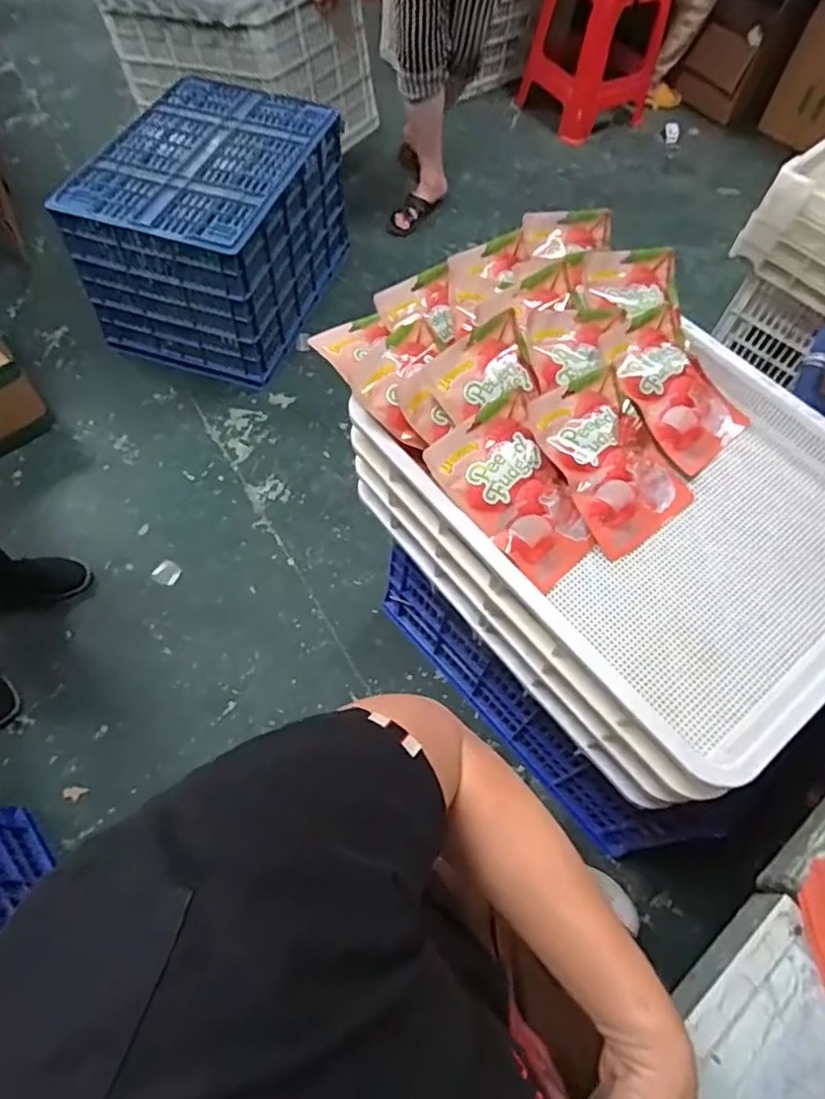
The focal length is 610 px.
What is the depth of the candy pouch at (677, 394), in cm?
81.9
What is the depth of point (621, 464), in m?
0.744
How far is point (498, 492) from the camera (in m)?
0.717
